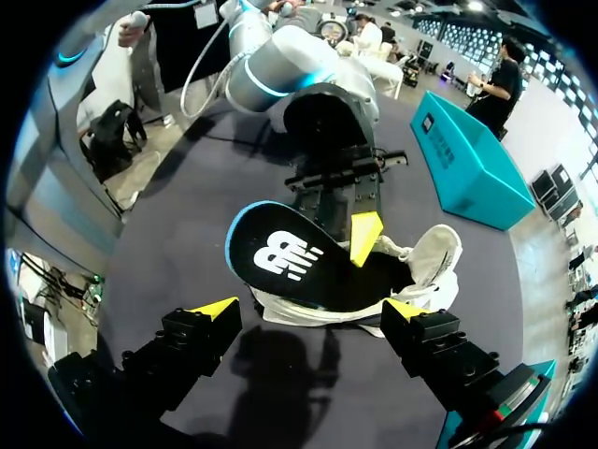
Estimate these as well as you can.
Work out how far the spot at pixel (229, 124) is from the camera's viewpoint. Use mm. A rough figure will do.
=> 413 millimeters
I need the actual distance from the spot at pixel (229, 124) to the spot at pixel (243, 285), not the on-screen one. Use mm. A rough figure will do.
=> 394 millimeters
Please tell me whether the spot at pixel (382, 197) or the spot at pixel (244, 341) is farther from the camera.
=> The spot at pixel (382, 197)
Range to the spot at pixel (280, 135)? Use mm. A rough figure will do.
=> 405 millimeters
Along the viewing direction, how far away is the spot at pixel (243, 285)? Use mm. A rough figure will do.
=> 248 millimeters
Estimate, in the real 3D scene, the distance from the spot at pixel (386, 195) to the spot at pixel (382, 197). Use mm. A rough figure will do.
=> 11 millimeters
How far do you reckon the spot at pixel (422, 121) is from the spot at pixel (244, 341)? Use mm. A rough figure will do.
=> 661 millimeters
